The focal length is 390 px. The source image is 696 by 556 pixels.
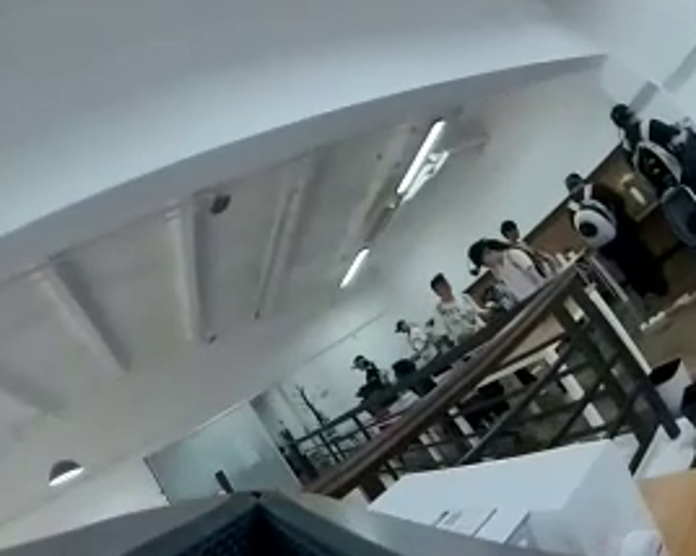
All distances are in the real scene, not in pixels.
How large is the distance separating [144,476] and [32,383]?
6.047 feet

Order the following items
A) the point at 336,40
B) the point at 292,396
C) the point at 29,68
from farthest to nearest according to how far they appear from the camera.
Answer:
the point at 292,396 → the point at 336,40 → the point at 29,68

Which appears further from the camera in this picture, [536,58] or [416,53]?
[536,58]

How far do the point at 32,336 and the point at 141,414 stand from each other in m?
1.927

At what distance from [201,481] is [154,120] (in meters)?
4.795

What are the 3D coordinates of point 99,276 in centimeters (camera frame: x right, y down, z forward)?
(-240.3, -4.5, 336.0)

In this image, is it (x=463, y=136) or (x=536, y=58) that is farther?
(x=463, y=136)

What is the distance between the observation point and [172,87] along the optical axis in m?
1.515

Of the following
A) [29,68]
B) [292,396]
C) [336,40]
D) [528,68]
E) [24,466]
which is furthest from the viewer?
[292,396]

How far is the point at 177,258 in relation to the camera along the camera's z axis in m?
3.982

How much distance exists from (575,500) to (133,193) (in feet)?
4.688

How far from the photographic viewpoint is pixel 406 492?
478 mm

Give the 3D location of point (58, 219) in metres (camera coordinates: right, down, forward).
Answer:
(-0.938, -0.214, 1.073)

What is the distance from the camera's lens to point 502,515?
28.4 centimetres

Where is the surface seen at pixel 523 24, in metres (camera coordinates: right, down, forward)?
(1.656, -2.262, 3.278)

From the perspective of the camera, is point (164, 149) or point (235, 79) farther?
point (235, 79)

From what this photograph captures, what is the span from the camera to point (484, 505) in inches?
12.65

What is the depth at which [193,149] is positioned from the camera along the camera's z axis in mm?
1371

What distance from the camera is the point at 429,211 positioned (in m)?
5.597

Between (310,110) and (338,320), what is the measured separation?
4.399 meters

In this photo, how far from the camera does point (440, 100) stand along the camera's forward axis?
227.3 cm

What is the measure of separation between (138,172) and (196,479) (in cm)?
471.1

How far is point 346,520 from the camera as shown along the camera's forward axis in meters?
0.087
